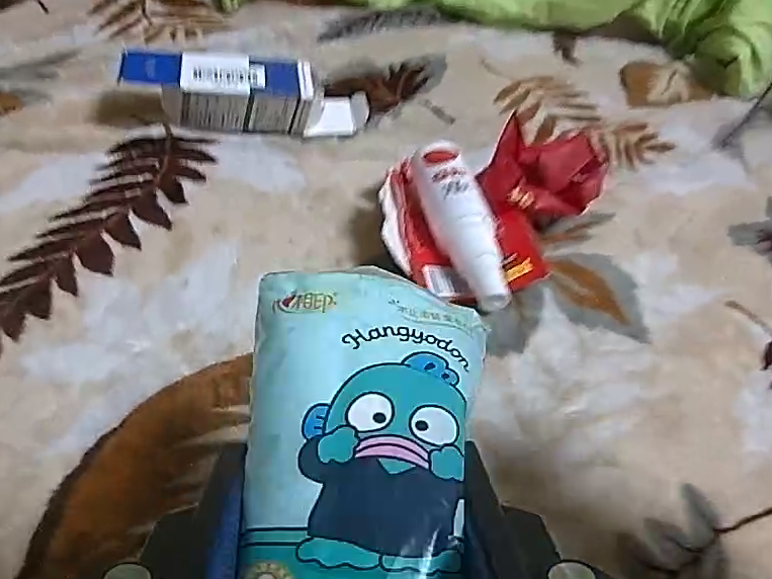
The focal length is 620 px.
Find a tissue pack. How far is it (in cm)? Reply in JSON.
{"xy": [368, 466], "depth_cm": 9.8}
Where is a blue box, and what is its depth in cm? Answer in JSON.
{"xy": [217, 93], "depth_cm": 32.4}
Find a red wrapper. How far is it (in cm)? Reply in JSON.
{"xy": [540, 182], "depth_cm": 32.2}
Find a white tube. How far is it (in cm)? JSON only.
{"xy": [464, 223], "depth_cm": 29.1}
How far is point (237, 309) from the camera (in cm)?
26.3
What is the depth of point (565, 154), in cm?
32.6
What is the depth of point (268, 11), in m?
0.503
